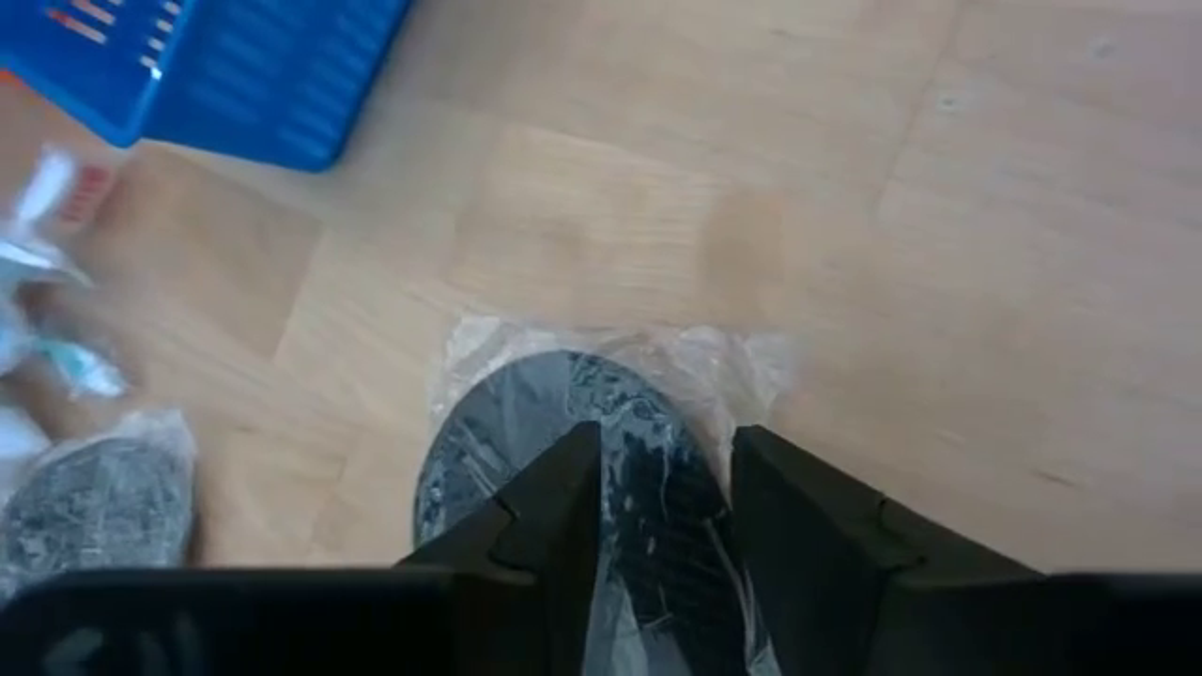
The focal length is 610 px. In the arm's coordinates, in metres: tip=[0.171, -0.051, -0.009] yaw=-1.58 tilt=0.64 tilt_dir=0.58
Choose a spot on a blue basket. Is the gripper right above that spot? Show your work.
Blue basket: pixel (235, 77)
Where the gripper would land: (662, 445)
Gap right in the picture ≈ -0.075 m
Gap up in the picture ≈ 0.069 m
Picture right, in the arm's axes = (cos(yaw), sin(yaw)) = (cos(-1.58), sin(-1.58)) = (-0.009, -1.000)
Picture up, in the arm's axes = (-sin(yaw), cos(yaw)) = (1.000, -0.009)
Move = gap right × picture right + gap up × picture up = -0.075 × (-0.009, -1.000) + 0.069 × (1.000, -0.009) = (0.070, 0.074) m
Target = tip + move = (0.171, -0.051) + (0.070, 0.074) = (0.241, 0.023) m
Distance to move = √(0.070² + 0.074²) = 0.102 m
Lined up (within 0.02 m)? 0.102 ≥ 0.02, so no
